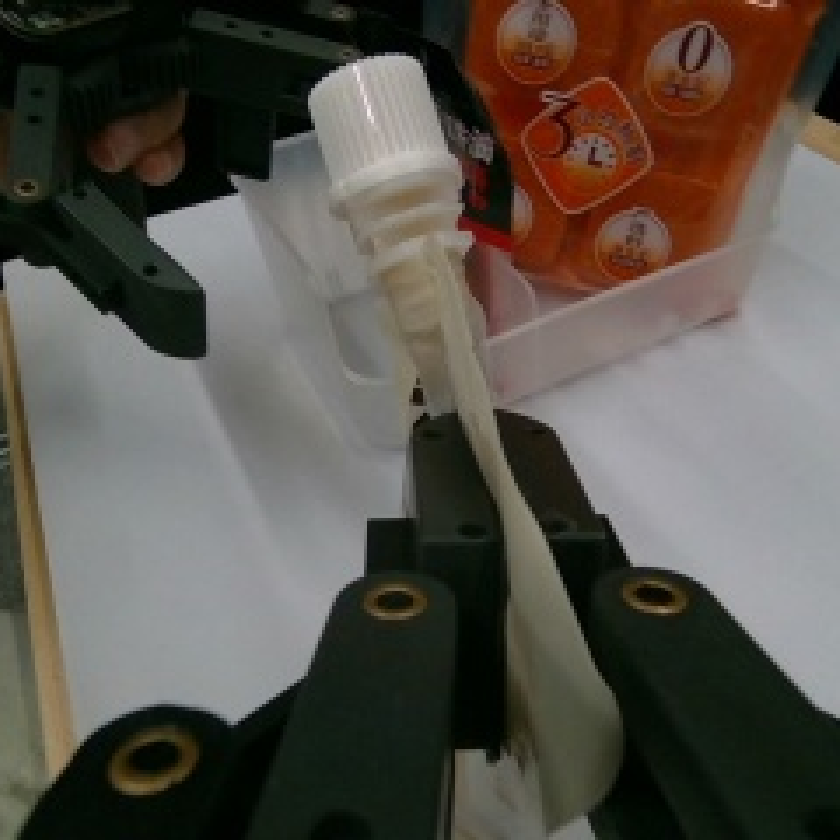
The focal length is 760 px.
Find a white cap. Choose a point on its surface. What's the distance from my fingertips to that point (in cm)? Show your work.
Where the fingertips would meet: at (472, 464), depth ≈ 11.2 cm
White cap: at (372, 113), depth ≈ 9.5 cm
Forward = object depth - fingertip depth = 9.5 - 11.2 = -1.7 cm
Right of the fingertips ≈ -1.4 cm
Down from the fingertips ≈ -4.5 cm
Distance = √(forward² + right² + down²) = √((-1.7)² + (-1.4)² + (-4.5)²) = 5.0 cm
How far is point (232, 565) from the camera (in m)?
0.306
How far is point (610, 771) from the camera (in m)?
0.066
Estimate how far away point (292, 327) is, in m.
0.389
